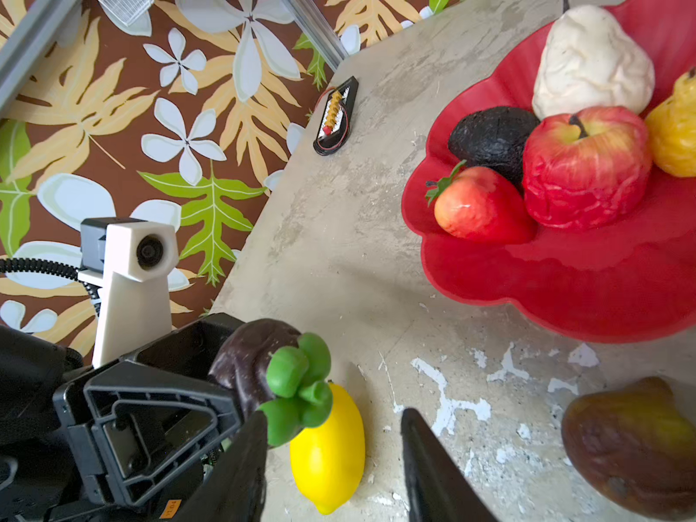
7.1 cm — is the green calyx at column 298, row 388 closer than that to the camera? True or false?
False
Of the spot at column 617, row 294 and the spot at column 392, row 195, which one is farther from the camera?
The spot at column 392, row 195
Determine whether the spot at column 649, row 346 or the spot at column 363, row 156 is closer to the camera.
The spot at column 649, row 346
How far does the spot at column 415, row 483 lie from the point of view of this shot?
8.0 cm
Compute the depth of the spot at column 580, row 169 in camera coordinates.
18.5 cm
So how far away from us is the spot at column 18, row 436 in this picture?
17.3 cm
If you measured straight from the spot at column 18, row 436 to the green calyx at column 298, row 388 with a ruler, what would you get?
19.3 cm
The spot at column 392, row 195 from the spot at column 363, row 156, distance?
10.9 cm
